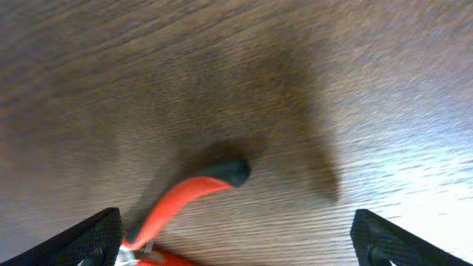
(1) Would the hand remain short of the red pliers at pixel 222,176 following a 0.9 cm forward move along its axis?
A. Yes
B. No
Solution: A.
